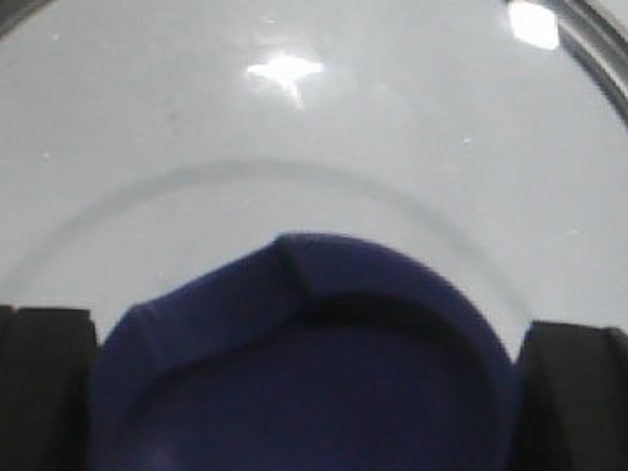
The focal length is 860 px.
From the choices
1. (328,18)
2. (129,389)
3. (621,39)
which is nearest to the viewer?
(129,389)

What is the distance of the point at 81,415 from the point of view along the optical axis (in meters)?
0.097

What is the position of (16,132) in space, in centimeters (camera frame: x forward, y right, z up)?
(23.4, -8.1, 2.8)

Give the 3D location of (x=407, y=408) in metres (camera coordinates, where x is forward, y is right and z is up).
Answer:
(0.100, 0.011, -0.020)

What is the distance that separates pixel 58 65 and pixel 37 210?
0.040 meters

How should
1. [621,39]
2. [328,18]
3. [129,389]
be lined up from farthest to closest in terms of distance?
[328,18]
[621,39]
[129,389]

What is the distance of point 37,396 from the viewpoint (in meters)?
0.091

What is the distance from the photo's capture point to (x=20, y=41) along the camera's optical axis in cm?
23.2

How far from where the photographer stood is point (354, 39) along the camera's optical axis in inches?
9.40

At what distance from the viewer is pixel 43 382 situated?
3.64 inches

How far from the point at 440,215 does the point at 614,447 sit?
0.156m

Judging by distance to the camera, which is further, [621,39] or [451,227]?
[451,227]

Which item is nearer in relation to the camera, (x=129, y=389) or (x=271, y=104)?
(x=129, y=389)

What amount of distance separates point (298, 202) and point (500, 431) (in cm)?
14.7

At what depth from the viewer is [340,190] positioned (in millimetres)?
241

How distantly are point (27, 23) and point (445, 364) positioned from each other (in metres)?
0.178

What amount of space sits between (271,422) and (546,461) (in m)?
0.030

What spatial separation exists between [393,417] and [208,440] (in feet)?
0.069

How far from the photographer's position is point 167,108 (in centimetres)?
23.7

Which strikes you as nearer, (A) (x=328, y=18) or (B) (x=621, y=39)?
(B) (x=621, y=39)

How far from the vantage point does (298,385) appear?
3.92 inches

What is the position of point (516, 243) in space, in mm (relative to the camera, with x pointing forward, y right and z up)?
(245, 57, -2)

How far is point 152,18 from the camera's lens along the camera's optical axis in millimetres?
234
